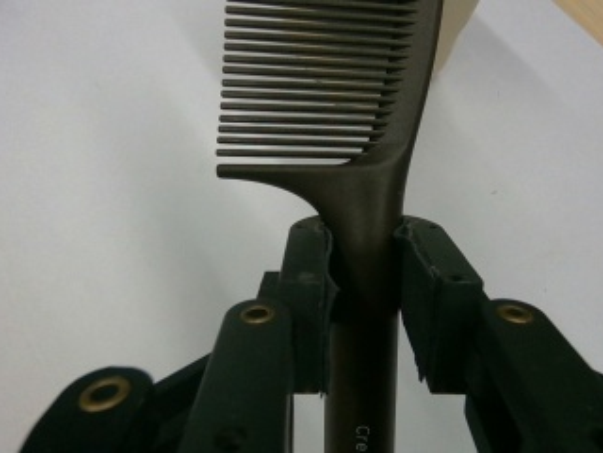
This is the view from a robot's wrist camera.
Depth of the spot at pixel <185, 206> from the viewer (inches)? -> 8.3 inches
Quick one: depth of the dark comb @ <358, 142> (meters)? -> 0.092 meters
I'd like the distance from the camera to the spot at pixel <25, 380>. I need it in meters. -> 0.179 meters
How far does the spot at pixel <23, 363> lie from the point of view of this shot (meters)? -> 0.181 meters
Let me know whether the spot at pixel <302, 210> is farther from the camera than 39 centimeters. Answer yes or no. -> No
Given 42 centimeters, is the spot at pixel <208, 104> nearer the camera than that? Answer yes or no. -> Yes
